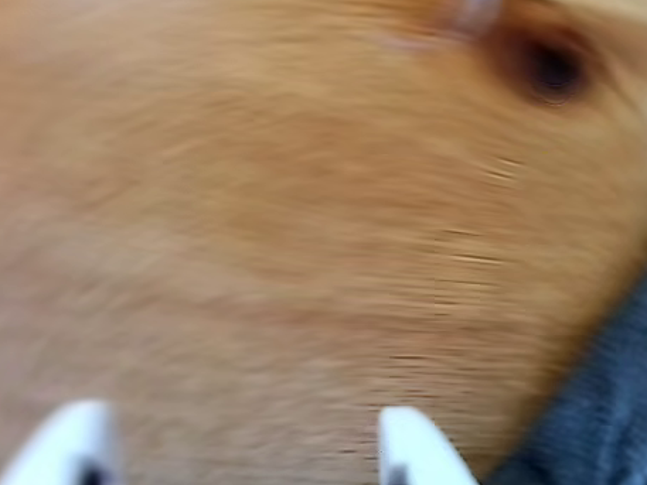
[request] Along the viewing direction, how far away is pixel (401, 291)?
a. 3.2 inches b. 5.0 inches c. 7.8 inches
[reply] b. 5.0 inches
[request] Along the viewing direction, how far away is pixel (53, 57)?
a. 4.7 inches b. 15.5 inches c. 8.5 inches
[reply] a. 4.7 inches
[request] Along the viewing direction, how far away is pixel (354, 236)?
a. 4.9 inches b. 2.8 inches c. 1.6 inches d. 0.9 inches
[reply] a. 4.9 inches
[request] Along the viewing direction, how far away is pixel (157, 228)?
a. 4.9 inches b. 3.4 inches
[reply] a. 4.9 inches
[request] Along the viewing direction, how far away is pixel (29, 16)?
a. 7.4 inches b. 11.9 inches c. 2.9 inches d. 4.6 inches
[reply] d. 4.6 inches
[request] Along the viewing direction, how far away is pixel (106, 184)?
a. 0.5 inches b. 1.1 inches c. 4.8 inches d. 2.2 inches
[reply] c. 4.8 inches
